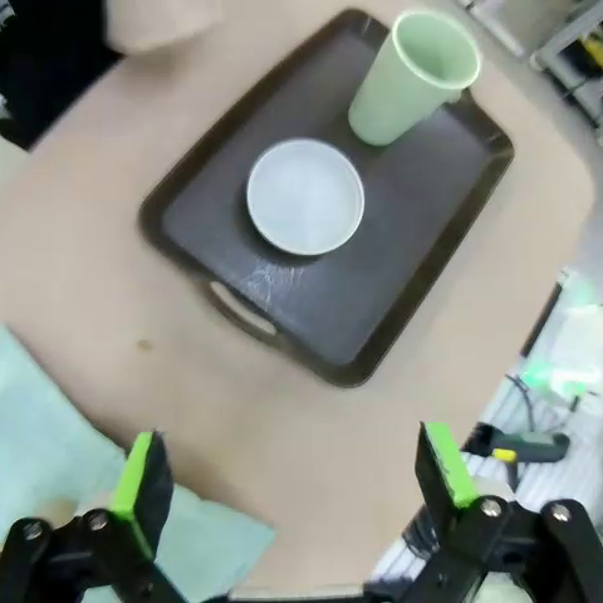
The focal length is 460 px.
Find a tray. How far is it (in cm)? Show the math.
Position in the image: (421, 239)
Endpoints: (229, 110), (437, 277)
Span in pixels = √((437 − 229)² + (277 − 110)²) = 267 px
Real span ≈ 28.7 cm
Distance = focal length × real span ÷ span in pixels = 460 × 28.7 ÷ 267 = 49.4 cm
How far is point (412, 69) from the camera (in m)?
0.341
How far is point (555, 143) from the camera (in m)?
0.596
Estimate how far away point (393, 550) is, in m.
0.634
